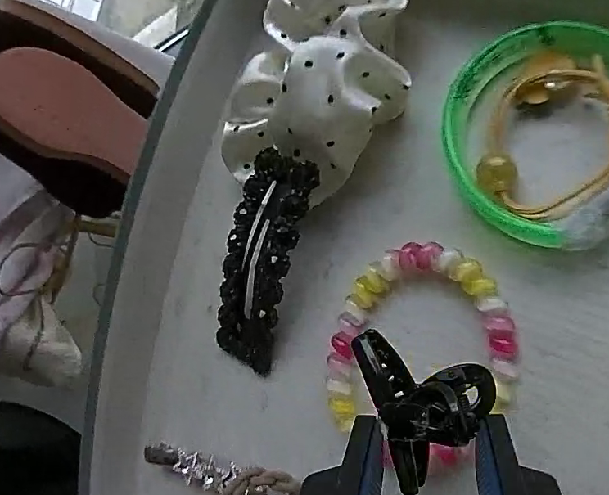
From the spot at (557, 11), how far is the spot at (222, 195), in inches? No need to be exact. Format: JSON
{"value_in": 6}

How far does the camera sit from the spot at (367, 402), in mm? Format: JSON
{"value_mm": 164}

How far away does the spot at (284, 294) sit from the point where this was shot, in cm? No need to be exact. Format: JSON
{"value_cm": 19}

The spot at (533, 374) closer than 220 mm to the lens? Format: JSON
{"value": true}

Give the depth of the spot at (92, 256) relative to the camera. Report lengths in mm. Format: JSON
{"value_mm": 736}

